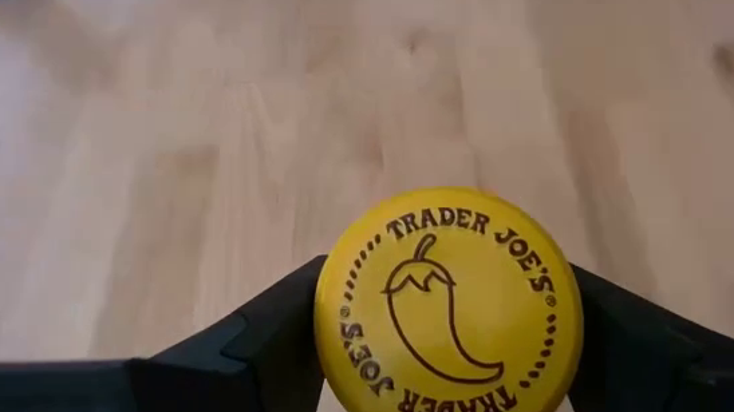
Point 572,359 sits 7.0 cm from the camera.
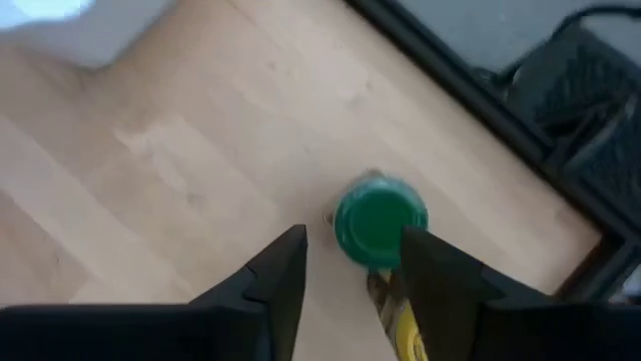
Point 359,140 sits 26.0 cm from the camera.
